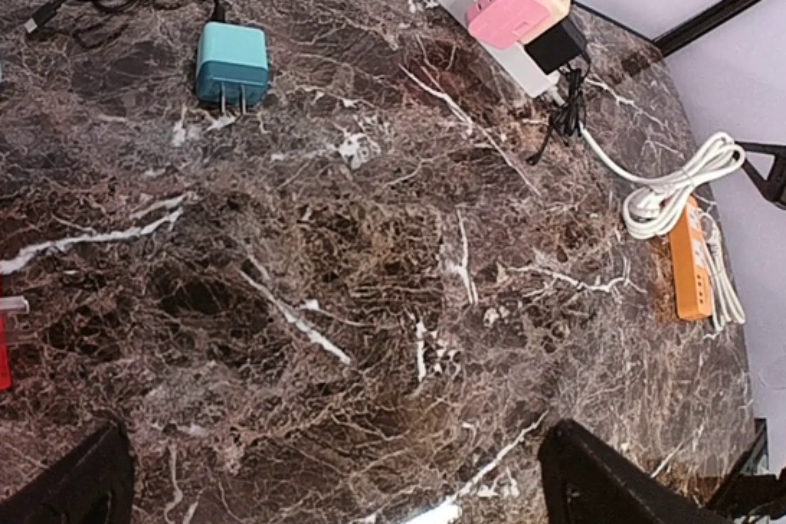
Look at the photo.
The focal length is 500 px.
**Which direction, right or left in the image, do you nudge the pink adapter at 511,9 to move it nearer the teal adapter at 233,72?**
Left

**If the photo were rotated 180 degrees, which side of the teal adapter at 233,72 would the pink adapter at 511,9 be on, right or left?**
Left

